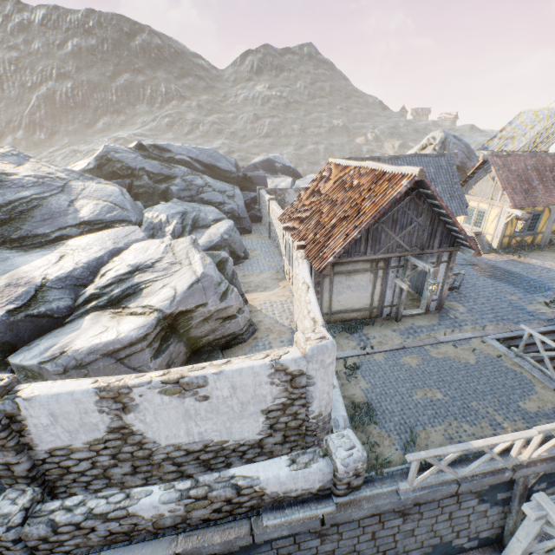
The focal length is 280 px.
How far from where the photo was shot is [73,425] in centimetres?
517

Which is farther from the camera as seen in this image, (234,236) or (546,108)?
(546,108)

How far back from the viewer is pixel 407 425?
7.39 metres

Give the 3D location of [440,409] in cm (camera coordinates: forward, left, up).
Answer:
(779, -459, -371)

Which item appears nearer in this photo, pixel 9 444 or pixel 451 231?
pixel 9 444

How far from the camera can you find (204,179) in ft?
78.8

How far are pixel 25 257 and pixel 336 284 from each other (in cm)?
1200

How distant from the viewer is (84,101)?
70438 millimetres

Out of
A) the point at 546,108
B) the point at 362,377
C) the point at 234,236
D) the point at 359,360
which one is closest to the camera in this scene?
the point at 362,377

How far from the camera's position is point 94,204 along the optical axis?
1503cm

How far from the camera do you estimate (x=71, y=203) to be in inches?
572

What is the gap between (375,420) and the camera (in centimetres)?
747

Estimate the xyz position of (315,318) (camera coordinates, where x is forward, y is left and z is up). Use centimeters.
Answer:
(670, -91, -99)

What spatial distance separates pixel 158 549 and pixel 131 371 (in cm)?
386

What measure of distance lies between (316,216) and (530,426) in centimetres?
951

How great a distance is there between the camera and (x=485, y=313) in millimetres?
11984

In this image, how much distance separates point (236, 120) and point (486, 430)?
84.9 metres

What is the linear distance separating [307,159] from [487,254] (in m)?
48.0

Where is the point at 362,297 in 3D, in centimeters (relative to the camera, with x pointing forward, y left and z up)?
(1111, -338, -82)

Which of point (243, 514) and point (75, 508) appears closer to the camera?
point (75, 508)

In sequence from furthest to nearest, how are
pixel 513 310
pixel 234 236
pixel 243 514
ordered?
1. pixel 234 236
2. pixel 513 310
3. pixel 243 514

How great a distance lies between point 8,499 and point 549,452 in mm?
11283

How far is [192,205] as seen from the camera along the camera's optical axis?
19.7 meters
